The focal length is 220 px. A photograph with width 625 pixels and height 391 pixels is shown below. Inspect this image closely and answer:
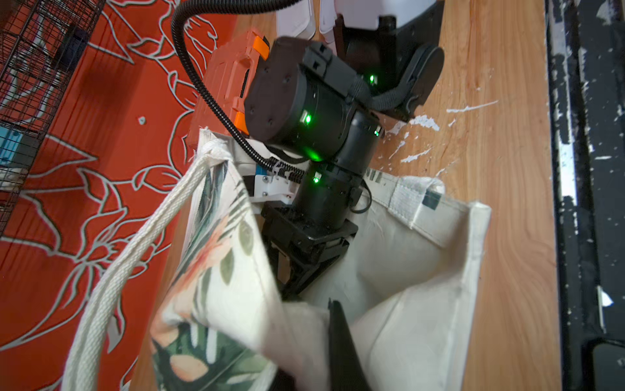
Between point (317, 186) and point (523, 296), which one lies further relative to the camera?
point (523, 296)

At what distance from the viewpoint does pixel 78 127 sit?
462 mm

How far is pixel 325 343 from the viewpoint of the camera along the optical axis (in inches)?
2.82

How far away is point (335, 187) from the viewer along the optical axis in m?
0.169

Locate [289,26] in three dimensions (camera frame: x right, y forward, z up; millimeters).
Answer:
(-57, 472, 328)

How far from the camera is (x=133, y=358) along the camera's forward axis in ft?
1.775

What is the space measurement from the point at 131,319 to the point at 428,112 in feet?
2.487

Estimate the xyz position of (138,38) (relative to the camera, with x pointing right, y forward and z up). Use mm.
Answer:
(-441, 541, 347)

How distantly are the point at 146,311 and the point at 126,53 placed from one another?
598mm

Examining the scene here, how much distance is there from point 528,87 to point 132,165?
74.1 cm

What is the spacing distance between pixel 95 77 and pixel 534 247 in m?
0.791

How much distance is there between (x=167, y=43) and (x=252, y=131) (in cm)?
66.6

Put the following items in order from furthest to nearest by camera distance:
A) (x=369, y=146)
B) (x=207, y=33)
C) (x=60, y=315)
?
1. (x=207, y=33)
2. (x=60, y=315)
3. (x=369, y=146)

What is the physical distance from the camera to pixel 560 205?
0.645ft

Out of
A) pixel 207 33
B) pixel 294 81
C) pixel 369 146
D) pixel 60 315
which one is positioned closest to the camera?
pixel 294 81

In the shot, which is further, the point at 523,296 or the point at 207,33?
the point at 207,33

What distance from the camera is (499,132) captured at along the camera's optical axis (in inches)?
9.24

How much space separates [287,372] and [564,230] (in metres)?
0.259

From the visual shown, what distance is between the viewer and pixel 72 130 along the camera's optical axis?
1.492 ft

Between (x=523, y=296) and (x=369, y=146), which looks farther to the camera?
(x=523, y=296)

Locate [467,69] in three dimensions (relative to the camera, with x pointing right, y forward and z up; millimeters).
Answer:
(186, 269, 137)

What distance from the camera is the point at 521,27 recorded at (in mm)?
248

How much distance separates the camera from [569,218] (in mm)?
191
